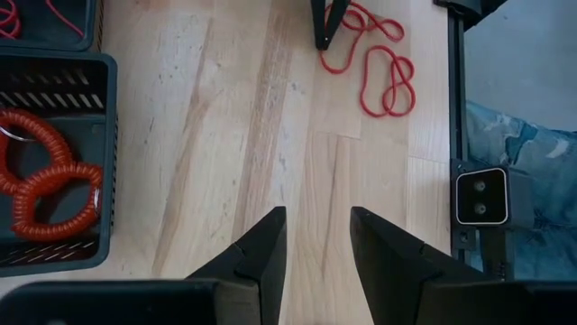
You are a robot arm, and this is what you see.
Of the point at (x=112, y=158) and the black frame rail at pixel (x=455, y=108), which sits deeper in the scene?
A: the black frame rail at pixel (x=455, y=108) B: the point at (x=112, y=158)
A
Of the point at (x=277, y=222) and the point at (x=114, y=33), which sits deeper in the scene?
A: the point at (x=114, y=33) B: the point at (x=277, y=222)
A
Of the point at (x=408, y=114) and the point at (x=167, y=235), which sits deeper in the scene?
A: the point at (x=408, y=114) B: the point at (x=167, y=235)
A
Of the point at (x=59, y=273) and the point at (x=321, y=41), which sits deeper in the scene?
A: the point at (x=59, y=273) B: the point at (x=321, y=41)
B
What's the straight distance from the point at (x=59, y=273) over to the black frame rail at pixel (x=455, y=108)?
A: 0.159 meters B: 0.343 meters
B
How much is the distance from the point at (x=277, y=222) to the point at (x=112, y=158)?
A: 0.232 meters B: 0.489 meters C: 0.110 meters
C
